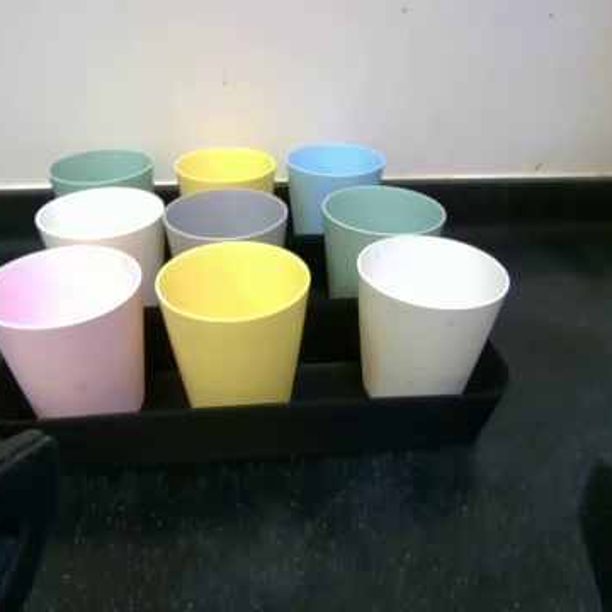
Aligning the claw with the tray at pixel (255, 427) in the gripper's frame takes 27 mm left and 96 mm down.
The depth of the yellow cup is 232 mm.
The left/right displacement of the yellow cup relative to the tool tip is 34 mm left.
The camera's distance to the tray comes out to 267 mm.
